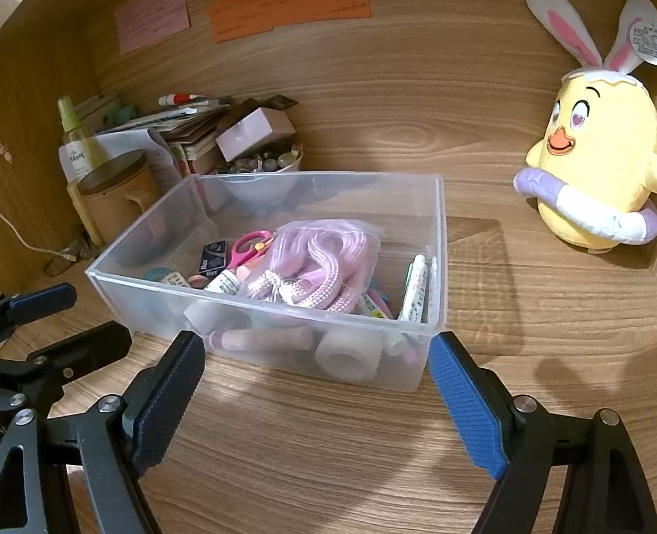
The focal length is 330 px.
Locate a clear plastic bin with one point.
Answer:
(436, 238)

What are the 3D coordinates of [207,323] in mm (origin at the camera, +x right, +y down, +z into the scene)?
(-79, 38, 205)

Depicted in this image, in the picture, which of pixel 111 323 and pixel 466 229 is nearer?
pixel 111 323

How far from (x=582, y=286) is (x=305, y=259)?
251 millimetres

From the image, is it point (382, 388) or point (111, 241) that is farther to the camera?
point (111, 241)

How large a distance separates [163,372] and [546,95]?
1.418 feet

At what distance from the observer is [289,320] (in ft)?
0.56

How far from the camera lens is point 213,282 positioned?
0.25 m

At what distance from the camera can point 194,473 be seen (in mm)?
167

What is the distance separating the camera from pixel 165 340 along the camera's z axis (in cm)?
25.7

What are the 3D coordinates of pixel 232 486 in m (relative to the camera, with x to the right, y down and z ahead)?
(-0.056, 0.134, 0.160)

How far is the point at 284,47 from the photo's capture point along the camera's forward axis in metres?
0.33

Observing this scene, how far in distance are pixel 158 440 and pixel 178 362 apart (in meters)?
0.03

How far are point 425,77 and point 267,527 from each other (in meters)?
0.43

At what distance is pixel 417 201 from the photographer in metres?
0.28

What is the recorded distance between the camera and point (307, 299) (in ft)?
0.65

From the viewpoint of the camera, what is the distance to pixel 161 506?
0.15 metres

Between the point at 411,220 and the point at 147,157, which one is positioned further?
the point at 147,157
